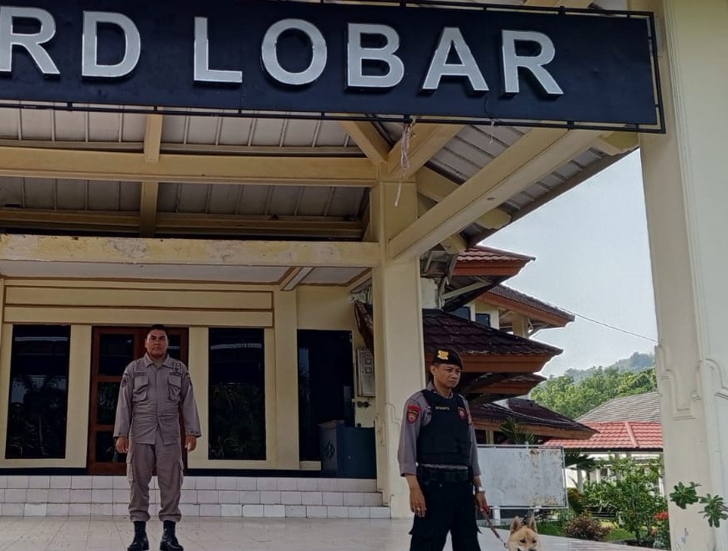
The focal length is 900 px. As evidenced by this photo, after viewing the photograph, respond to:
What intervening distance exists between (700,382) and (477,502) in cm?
148

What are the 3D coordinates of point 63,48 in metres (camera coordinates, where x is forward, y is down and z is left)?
(5.04, -1.27, 1.68)

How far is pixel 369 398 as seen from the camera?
12.9 metres

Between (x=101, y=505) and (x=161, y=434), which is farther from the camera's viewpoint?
(x=101, y=505)

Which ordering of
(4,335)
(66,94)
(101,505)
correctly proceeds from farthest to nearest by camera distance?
1. (4,335)
2. (101,505)
3. (66,94)

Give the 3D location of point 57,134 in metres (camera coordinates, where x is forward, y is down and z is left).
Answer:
(9.87, -1.55, 3.37)

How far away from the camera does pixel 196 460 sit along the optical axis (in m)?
12.4

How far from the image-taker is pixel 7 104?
4.91 m

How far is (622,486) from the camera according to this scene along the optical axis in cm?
1397

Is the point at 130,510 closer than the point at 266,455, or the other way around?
the point at 130,510

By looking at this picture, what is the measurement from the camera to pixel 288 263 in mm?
10085

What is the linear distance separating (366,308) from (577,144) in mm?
6974

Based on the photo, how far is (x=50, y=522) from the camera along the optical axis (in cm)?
867

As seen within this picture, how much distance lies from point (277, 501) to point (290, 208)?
379cm

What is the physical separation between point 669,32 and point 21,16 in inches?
149

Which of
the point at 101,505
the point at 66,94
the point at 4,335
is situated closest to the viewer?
the point at 66,94

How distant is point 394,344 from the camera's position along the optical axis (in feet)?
32.4

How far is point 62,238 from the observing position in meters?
9.65

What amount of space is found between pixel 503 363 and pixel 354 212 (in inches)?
110

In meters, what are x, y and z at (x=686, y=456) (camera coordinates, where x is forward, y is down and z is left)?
(5.12, 1.03, -1.84)

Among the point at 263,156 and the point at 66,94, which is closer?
the point at 66,94

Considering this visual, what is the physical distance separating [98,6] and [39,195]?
663 centimetres

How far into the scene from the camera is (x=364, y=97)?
5.21 meters
